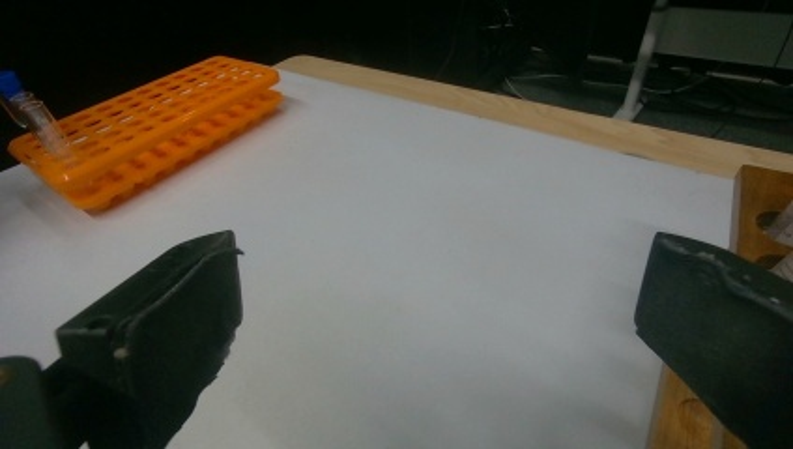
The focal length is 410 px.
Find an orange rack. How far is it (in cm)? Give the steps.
Position in the image: (146, 131)
Opposite edges: (44, 180), (275, 83)
Size in the image = √((275 − 44)² + (180 − 83)²) = 251 px
Actual size ≈ 23.2 cm
Distance from the camera = focal length × actual size / size in the image = 410 × 23.2 / 251 = 37.9 cm
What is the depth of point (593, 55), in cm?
193.0
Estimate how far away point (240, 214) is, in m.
0.35
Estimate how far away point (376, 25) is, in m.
1.55
